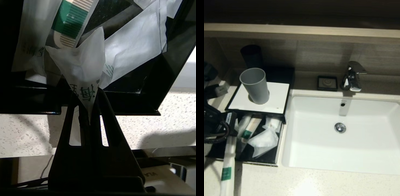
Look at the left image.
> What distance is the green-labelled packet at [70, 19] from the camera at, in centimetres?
That's 17.3 centimetres.
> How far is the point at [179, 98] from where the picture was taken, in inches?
12.4 inches or so.
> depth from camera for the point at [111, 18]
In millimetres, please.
The point at [111, 18] sits about 189 millimetres away.
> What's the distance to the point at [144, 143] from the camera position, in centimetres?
It's roughly 34.8 centimetres from the lens.
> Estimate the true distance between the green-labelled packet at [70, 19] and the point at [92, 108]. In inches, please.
About 4.2 inches.
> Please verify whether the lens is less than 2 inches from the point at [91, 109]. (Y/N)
N.
